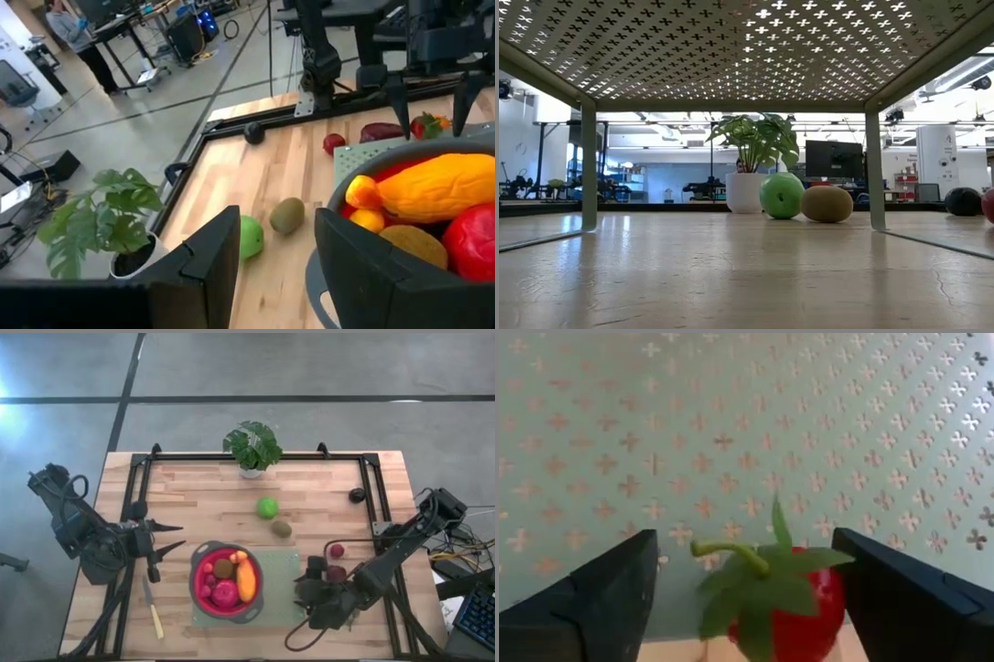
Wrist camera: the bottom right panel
**Question:** From this vantage point, how far off is the small red strawberry-like fruit near (793, 613)?
a) 5 centimeters
b) 15 centimeters
c) 27 centimeters
d) 8 centimeters
**Answer:** d

